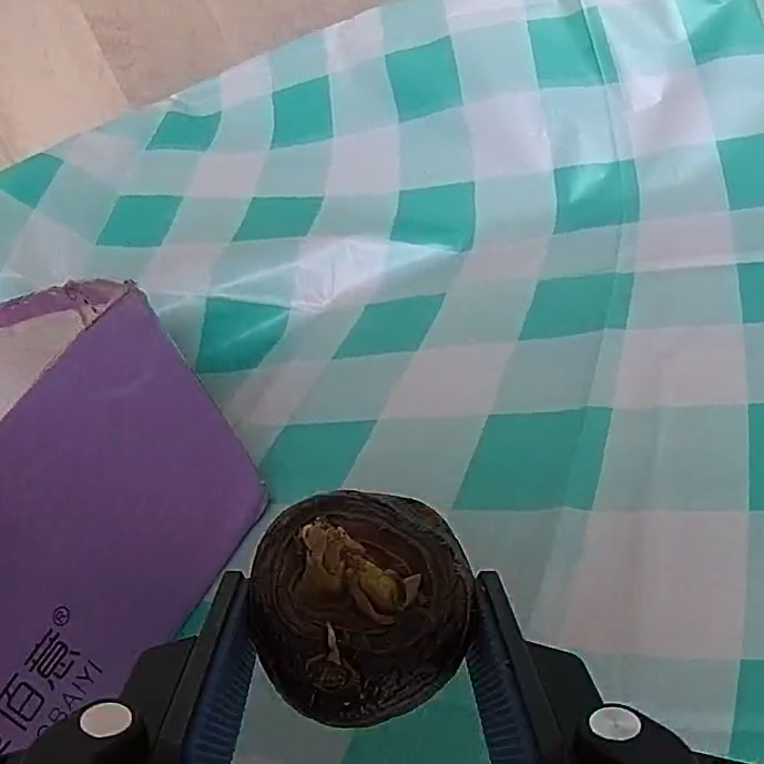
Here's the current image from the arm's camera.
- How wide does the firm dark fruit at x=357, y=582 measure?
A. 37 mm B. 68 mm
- A
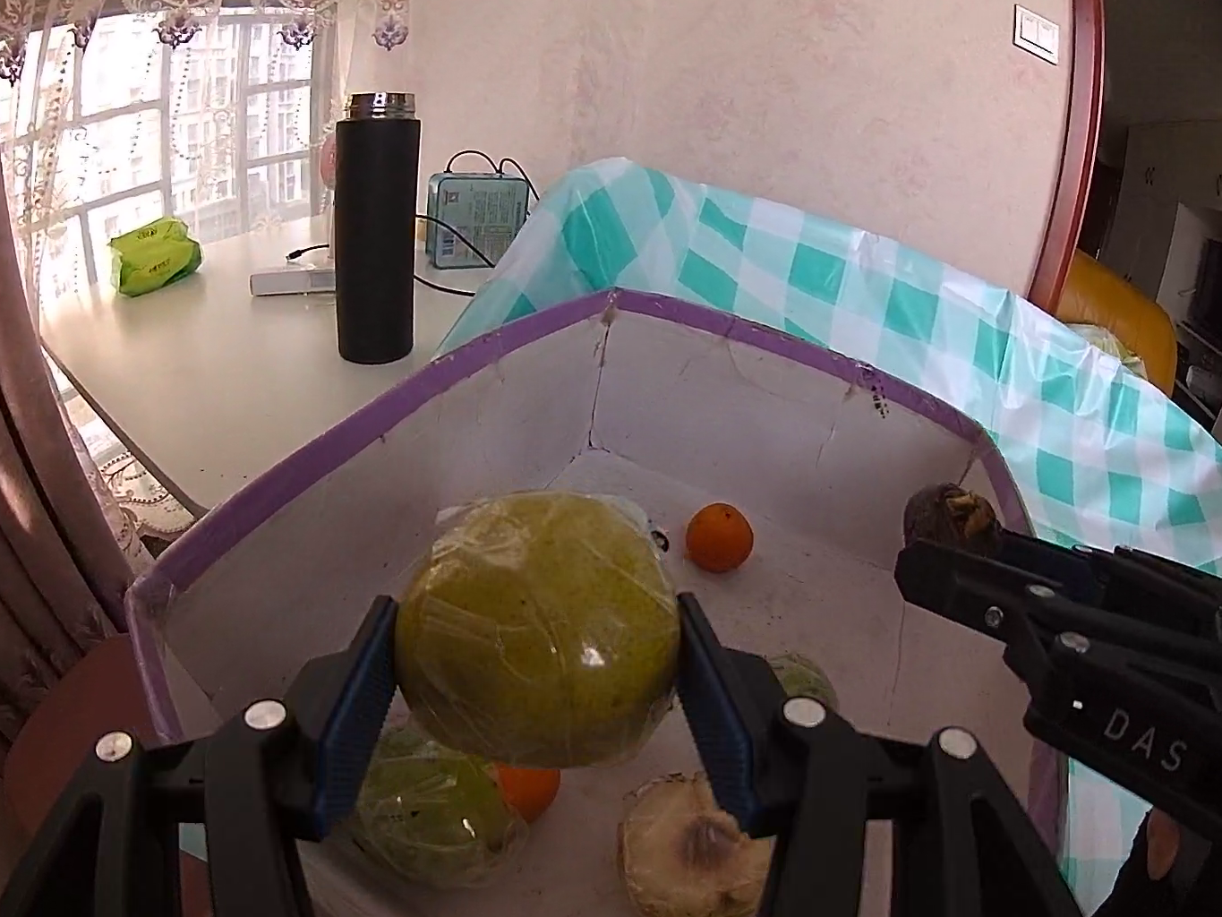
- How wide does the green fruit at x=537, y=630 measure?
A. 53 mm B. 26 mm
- A
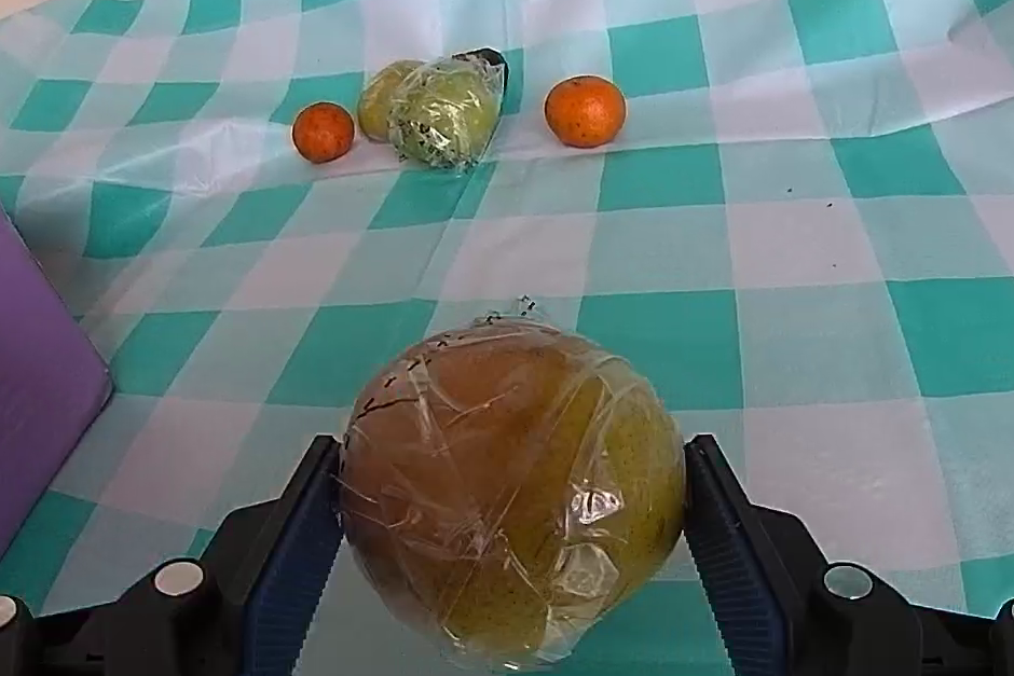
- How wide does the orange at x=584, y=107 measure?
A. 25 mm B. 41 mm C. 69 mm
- B
